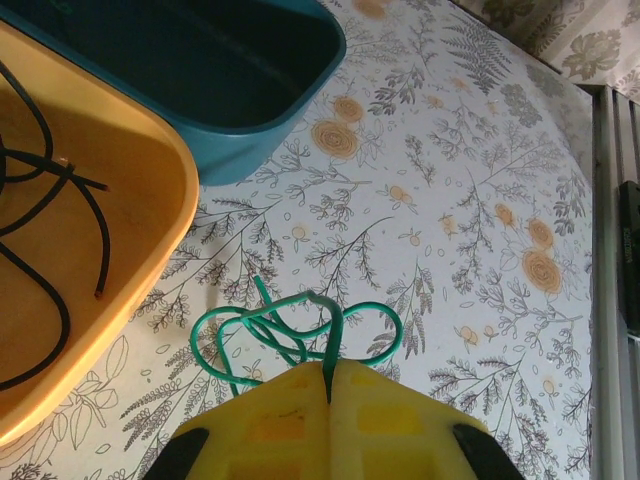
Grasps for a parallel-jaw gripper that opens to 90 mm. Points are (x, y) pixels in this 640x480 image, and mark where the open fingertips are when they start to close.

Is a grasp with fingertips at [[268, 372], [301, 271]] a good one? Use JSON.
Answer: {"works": true}

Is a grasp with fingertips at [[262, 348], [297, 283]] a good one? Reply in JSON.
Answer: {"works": true}

